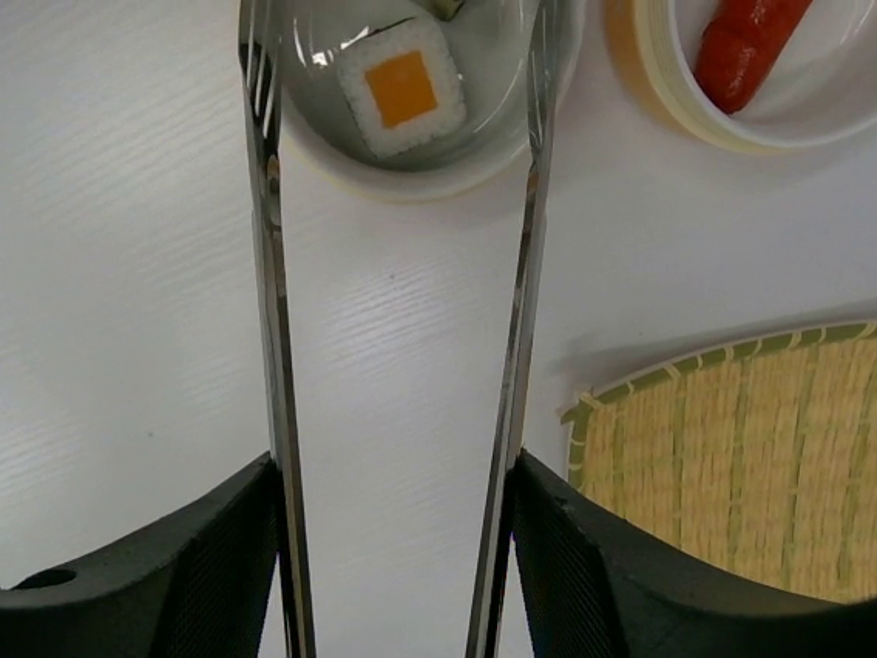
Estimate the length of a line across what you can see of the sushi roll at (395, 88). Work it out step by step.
True span ~ 4.0 cm
Edge pixels: (349, 107), (454, 66)
Span in the image = sqrt((454 - 349)**2 + (107 - 66)**2) = 113 px
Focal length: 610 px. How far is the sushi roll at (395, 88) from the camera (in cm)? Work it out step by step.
Depth = focal length * true span / span in the image = 610 * 4.0 / 113 = 21.6 cm
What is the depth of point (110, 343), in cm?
28.9
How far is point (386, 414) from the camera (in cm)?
31.4
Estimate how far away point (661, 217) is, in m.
0.275
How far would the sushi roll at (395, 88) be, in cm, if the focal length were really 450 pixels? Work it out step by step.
Depth = focal length * true span / span in the image = 450 * 4.0 / 113 = 15.9 cm
